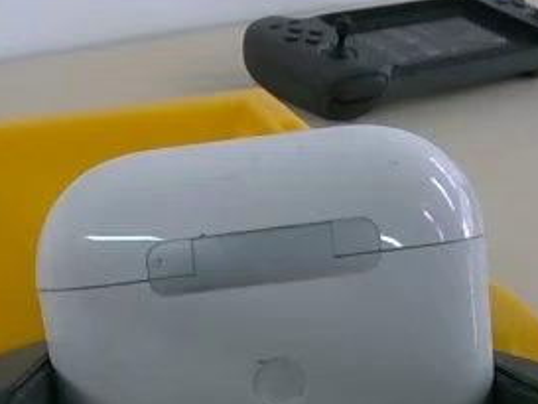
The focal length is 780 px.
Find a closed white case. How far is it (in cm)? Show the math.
Pixel: (265, 316)
Opposite edges: (50, 354), (488, 297)
Apparent size = sqrt((488 - 50)^2 + (354 - 297)^2) = 442 px
Real size: about 5.1 cm
Distance from the camera = focal length * real size / apparent size = 780 * 5.1 / 442 = 9.0 cm
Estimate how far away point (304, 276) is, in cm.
8.6
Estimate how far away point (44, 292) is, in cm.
9.0
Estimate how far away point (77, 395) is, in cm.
9.3
